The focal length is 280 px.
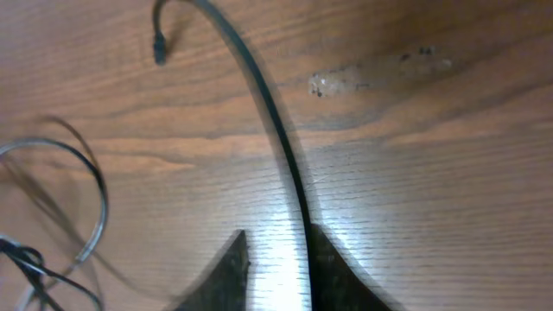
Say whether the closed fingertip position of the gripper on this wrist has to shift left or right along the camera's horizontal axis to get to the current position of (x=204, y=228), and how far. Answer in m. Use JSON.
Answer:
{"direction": "left", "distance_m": 0.056}

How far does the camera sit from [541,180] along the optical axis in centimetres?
15.3

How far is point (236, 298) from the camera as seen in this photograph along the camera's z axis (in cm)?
6.9

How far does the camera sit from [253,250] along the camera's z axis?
21.5cm

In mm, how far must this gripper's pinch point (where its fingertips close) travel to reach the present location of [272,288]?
139

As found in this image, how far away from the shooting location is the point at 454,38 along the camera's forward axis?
15.6 centimetres

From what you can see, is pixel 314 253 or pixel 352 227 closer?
pixel 314 253

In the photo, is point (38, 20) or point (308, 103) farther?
point (38, 20)

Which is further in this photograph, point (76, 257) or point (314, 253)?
point (76, 257)

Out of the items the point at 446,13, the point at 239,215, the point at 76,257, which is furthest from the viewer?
the point at 76,257

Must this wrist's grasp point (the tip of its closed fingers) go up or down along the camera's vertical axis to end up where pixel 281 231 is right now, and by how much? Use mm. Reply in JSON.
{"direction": "down", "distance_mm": 22}

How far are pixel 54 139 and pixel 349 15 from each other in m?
0.279

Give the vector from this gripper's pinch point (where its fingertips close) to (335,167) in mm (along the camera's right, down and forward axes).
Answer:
(41, -26, 92)

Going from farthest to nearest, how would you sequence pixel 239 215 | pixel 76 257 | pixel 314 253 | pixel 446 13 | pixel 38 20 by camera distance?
pixel 76 257 > pixel 38 20 > pixel 239 215 > pixel 446 13 > pixel 314 253

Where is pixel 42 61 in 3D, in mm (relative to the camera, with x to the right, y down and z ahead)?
(-210, -84, 252)

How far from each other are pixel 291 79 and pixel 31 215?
305 millimetres

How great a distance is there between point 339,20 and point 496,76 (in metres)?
0.093

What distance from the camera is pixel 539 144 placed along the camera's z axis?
15.1 cm

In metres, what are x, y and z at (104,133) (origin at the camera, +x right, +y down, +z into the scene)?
(-0.148, -0.018, 0.243)

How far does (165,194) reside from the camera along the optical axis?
23.3cm

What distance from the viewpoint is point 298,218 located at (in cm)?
20.0

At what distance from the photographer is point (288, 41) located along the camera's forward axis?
18.4cm

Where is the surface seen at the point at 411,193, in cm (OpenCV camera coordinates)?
(8.6, 2.4, 17.5)

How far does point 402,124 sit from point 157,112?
7.06 inches

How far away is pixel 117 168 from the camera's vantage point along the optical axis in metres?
0.244

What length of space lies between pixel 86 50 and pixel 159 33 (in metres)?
0.075

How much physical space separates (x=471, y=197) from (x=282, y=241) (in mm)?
125
